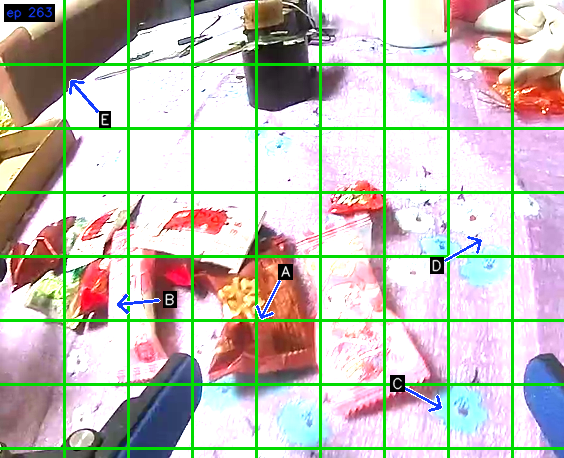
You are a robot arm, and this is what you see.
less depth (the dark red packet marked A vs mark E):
the dark red packet marked A
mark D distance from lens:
17.9 cm
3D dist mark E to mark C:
169.7 cm
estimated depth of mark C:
13.3 cm
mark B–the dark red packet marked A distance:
8.5 cm
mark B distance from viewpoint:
19.2 cm
